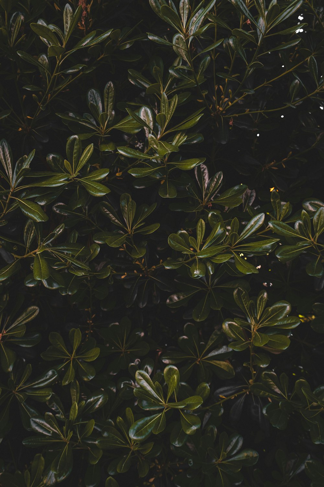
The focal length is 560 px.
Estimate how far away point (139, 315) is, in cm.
107.9
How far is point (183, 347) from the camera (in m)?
1.029
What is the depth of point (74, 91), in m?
1.090
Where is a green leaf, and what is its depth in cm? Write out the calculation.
Location: (144, 427)
Endpoints: (131, 437), (162, 413)
Span in the image = sqrt((162 - 131)^2 + (437 - 413)^2) = 39 px
Physical span ≈ 6.3 cm
Distance from the camera = focal length * physical span / span in the image = 560 * 6.3 / 39 = 90.5 cm
